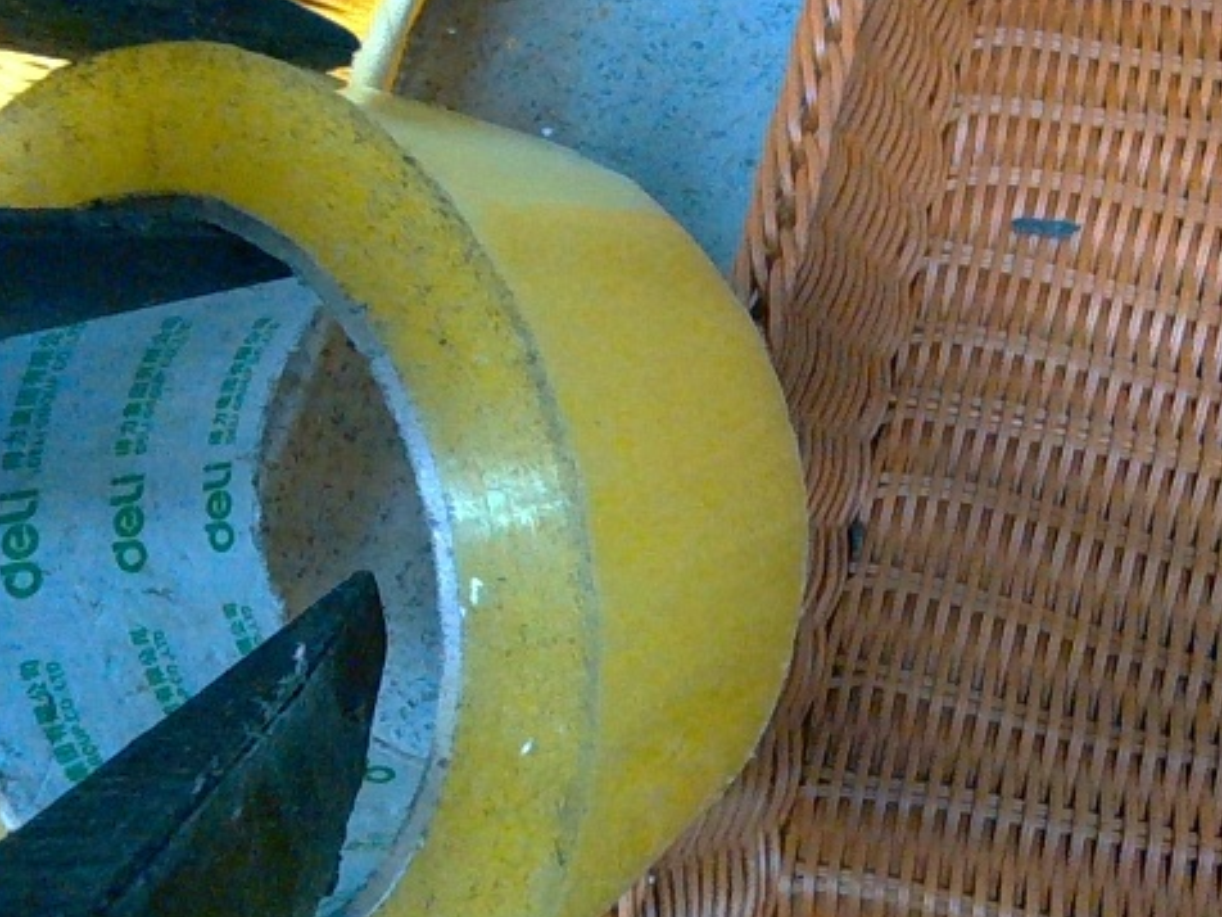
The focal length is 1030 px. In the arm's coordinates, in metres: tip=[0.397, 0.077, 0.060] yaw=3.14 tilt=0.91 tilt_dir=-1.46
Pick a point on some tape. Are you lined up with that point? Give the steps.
Tape: pixel (602, 407)
Where the gripper would land, going straight down: (790, 614)
Gap right in the image ≈ -0.014 m
Gap up in the image ≈ 0.014 m
Image right, in the arm's axes = (cos(yaw), sin(yaw)) = (cos(3.14), sin(3.14)) = (-1.000, 0.002)
Image up, in the arm's axes = (-sin(yaw), cos(yaw)) = (-0.002, -1.000)
Move = gap right * image right + gap up * image up = -0.014 * (-1.000, 0.002) + 0.014 * (-0.002, -1.000) = (0.014, -0.014) m
Goal = tip + move = (0.397, 0.077) + (0.014, -0.014) = (0.411, 0.063) m
Length of the move = sqrt(0.014^2 + (-0.014)^2) = 0.01980 m
Lined up (within 0.02 m)? 0.01980 < 0.02, so yes
